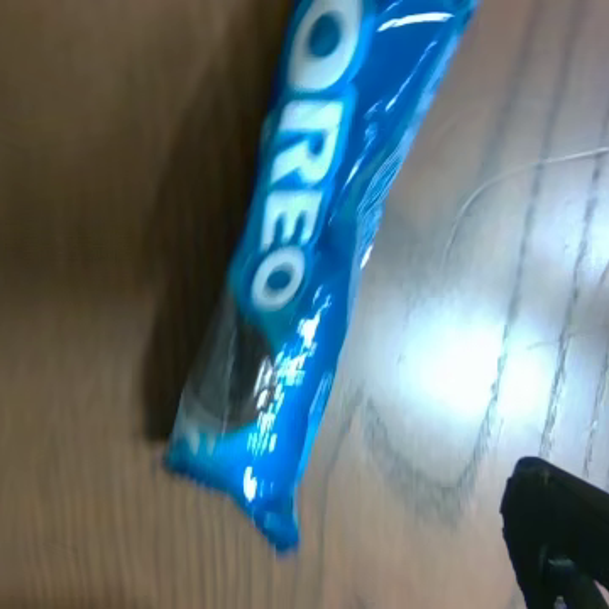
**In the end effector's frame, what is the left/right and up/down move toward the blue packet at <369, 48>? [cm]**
right: 3.3 and up: 7.2

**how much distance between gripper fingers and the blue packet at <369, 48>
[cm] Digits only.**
11.0

